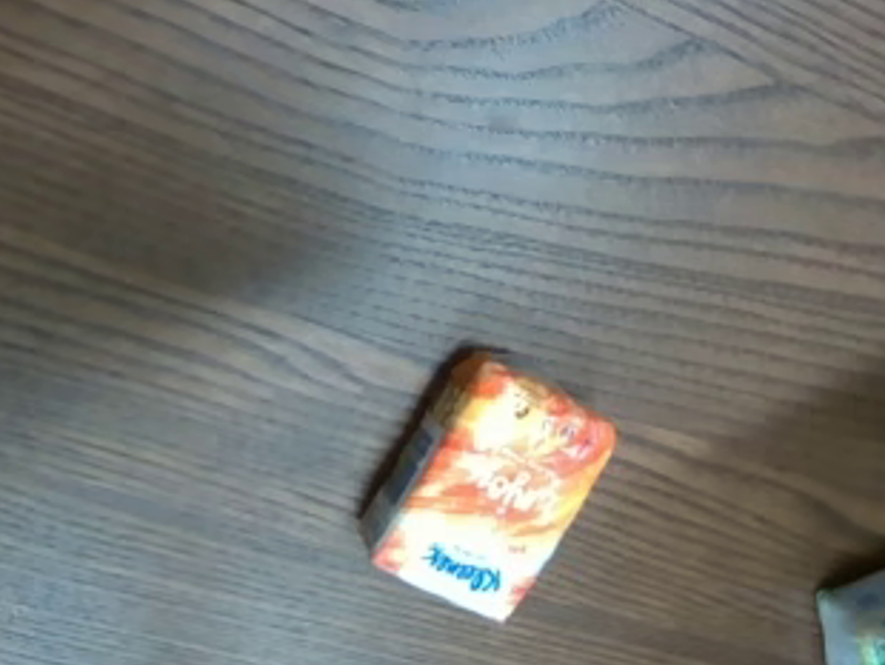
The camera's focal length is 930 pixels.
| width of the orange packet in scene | 6 centimeters. |
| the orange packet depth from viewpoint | 28 centimeters. |
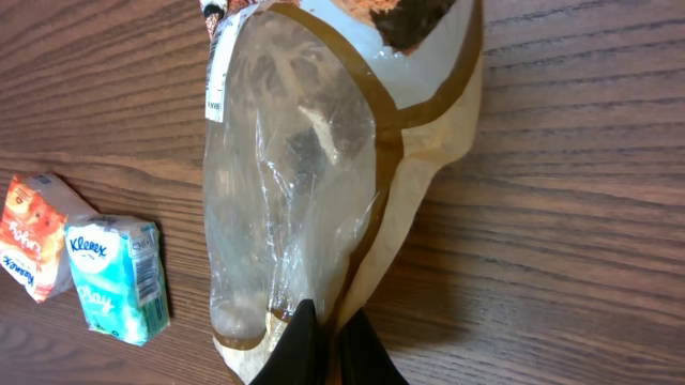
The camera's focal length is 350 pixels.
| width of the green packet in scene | 5 centimeters. |
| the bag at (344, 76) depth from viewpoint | 10 centimeters. |
